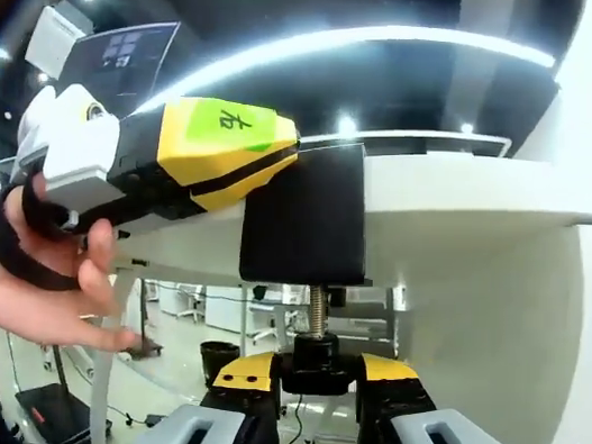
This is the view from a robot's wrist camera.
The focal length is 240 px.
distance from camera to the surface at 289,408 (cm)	89.2
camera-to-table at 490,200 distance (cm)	6.6
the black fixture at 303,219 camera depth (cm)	8.5
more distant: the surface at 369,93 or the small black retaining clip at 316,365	surface at 369,93
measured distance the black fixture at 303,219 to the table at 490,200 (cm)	7.2
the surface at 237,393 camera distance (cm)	6.5
